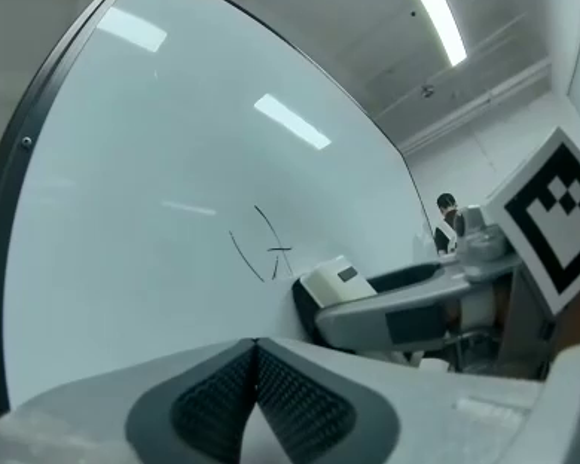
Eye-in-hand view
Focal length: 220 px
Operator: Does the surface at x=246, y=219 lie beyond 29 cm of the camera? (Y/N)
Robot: N
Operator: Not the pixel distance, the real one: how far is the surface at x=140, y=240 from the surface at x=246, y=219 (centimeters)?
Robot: 7.7 cm
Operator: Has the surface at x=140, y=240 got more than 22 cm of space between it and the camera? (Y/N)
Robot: N
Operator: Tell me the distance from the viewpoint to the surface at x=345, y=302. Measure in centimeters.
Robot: 14.4 cm
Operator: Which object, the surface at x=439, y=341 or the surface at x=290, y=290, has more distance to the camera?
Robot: The surface at x=290, y=290
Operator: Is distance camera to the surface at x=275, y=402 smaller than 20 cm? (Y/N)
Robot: Y
